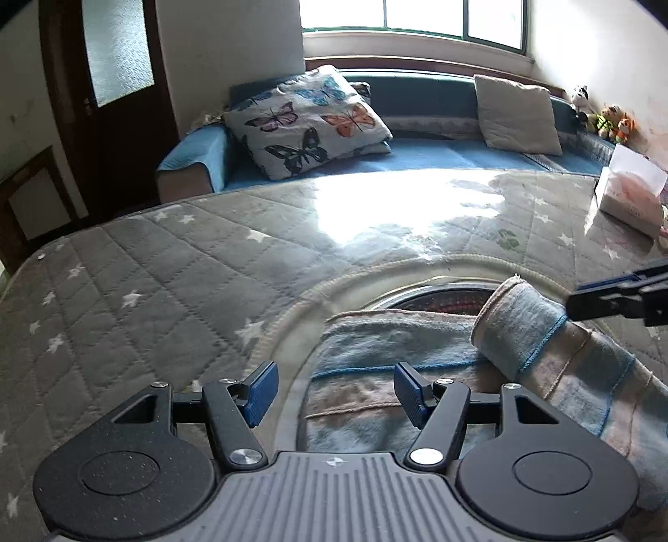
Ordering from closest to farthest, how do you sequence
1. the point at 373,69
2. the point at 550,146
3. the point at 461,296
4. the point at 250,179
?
the point at 461,296 < the point at 250,179 < the point at 550,146 < the point at 373,69

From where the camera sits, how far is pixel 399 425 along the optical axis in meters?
0.158

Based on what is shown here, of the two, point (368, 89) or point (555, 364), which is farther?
point (368, 89)

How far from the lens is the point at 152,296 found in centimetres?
24.6

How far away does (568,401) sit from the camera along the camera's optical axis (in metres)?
0.135

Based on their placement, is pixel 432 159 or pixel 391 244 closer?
pixel 391 244

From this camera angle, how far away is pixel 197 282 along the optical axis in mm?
255

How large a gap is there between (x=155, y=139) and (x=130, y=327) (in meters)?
1.915

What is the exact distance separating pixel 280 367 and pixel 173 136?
1.869 meters

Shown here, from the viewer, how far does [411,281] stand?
0.247m

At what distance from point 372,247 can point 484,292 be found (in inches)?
4.19

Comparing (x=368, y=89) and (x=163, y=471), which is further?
(x=368, y=89)

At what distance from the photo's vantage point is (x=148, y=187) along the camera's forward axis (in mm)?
1731

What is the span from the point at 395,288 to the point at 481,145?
1.716 metres

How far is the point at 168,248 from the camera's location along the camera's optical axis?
0.299 m

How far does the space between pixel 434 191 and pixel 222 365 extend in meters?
0.308

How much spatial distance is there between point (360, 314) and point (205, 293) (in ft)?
0.434

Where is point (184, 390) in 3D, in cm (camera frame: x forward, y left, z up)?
(18.1, 10.0, -6.4)

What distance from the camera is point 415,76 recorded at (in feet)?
4.463

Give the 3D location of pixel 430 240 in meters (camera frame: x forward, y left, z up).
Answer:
(0.282, -0.088, 0.050)

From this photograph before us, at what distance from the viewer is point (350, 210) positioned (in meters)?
0.327

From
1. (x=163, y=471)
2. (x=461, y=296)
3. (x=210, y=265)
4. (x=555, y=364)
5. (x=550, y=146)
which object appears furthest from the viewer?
(x=550, y=146)

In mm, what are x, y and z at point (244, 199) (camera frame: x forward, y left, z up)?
(362, 115, 116)
